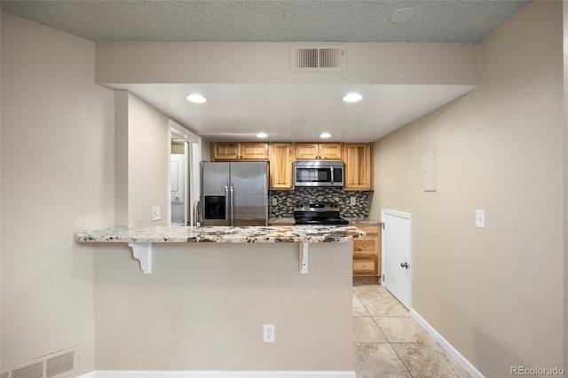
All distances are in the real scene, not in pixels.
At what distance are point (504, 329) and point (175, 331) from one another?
2.13 metres

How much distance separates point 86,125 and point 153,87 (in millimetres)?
513

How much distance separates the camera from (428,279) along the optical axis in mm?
2309

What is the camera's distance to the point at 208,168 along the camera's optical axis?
3260 millimetres

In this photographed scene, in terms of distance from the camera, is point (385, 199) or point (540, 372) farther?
point (385, 199)

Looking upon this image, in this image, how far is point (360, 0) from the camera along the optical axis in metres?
1.29

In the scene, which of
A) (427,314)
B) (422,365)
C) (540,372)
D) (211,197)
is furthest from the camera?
(211,197)

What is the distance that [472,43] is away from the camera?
5.46 feet

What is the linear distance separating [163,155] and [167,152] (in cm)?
7

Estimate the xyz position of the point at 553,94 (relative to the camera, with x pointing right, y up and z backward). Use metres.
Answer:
(1.36, 0.48, -1.23)

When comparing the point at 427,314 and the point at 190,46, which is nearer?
the point at 190,46

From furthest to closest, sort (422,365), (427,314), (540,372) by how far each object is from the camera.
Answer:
(427,314) → (422,365) → (540,372)

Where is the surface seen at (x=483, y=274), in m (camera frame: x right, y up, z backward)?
(1.37, -0.59, -1.67)

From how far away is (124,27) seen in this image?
151 centimetres

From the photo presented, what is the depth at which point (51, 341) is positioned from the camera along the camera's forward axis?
151 cm

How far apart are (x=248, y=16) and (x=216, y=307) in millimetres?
1856

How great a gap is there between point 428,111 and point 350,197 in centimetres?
204

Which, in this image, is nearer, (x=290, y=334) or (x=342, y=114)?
(x=290, y=334)

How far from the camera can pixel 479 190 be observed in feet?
5.55

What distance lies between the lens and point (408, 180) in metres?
2.71

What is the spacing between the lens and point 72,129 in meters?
1.58

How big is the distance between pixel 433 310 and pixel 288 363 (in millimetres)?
1463

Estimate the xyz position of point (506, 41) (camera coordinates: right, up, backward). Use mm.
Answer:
(1342, 892, -1462)
